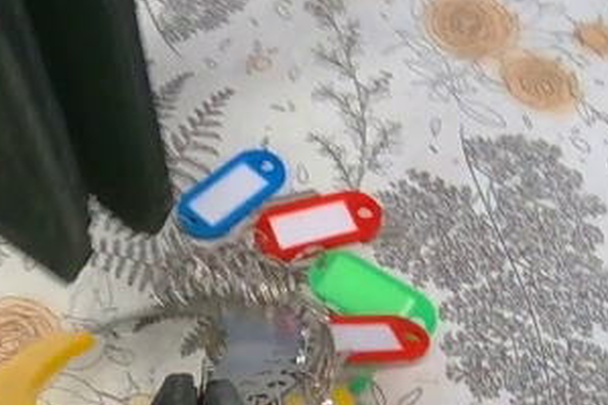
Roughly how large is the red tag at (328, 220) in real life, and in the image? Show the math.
Real span ≈ 4.8 cm
Opposite edges: (255, 239), (379, 208)
Span in the image = √((379 - 255)² + (239 - 208)²) = 128 px
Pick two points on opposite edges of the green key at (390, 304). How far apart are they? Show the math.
Real span ≈ 4.8 cm
Opposite edges: (312, 265), (435, 327)
Span in the image = √((435 - 312)² + (327 - 265)²) = 138 px
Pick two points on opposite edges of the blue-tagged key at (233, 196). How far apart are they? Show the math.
Real span ≈ 2.1 cm
Opposite edges: (215, 172), (247, 215)
Span in the image = √((247 - 215)² + (215 - 172)²) = 54 px
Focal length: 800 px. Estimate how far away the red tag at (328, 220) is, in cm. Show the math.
Depth = focal length · real span / span in the image = 800 · 4.8 / 128 = 30.0 cm
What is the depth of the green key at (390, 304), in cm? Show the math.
Depth = focal length · real span / span in the image = 800 · 4.8 / 138 = 27.8 cm
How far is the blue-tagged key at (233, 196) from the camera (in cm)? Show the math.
Depth = focal length · real span / span in the image = 800 · 2.1 / 54 = 31.1 cm
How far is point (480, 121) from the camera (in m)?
0.318
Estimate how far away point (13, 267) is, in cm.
29.3
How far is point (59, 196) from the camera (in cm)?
14.8
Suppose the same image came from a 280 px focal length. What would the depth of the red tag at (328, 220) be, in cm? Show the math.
Depth = focal length · real span / span in the image = 280 · 4.8 / 128 = 10.5 cm
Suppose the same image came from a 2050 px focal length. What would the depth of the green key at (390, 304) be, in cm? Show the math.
Depth = focal length · real span / span in the image = 2050 · 4.8 / 138 = 71.3 cm
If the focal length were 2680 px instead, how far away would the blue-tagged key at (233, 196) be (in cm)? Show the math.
Depth = focal length · real span / span in the image = 2680 · 2.1 / 54 = 104.2 cm
